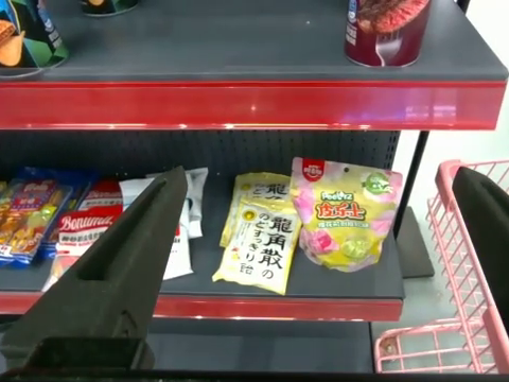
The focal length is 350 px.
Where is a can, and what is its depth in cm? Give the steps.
Pixel: (385, 21)
Opposite edges: (346, 33), (423, 33)
Apparent size = 423 - 346 = 77 px
Physical size ≈ 6.2 cm
Depth = focal length · physical size / apparent size = 350 · 6.2 / 77 = 28.2 cm
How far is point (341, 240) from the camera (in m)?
0.591
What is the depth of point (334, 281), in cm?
62.3
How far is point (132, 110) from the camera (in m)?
0.304
